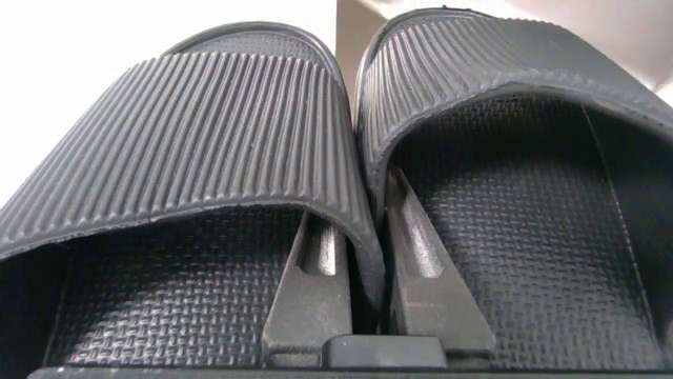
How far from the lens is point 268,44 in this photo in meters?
0.172

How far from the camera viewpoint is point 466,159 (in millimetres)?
140

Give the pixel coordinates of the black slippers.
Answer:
(242, 125)
